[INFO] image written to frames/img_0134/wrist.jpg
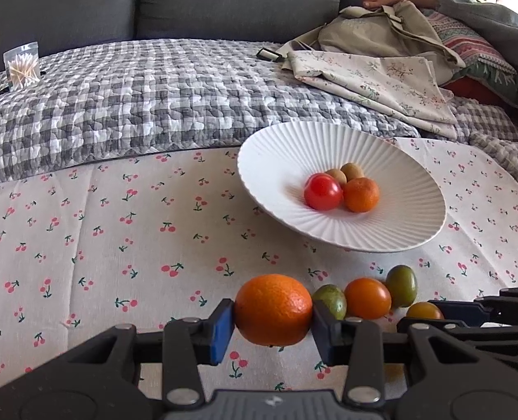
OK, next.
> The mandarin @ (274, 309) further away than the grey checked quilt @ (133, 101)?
no
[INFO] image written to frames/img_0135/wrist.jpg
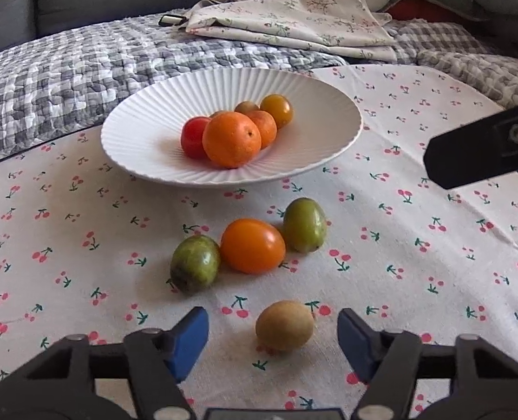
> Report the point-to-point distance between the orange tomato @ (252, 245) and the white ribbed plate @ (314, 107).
0.175 m
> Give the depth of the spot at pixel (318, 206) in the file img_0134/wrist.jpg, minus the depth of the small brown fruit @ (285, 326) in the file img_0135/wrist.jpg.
0.135 m
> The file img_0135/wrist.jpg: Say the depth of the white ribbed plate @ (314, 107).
0.308 m
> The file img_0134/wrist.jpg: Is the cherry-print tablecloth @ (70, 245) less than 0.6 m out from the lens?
yes
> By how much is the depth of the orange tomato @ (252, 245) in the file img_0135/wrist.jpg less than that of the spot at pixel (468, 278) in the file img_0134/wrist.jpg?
0.060 m
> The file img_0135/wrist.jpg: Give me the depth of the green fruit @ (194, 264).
0.179 m
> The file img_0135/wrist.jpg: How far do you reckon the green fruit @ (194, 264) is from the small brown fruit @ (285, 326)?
0.059 m
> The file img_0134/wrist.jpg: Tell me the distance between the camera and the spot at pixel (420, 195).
0.295 m
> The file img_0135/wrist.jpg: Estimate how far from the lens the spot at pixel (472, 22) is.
0.595 m
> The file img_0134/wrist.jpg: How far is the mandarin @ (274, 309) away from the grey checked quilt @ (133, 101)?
0.334 m
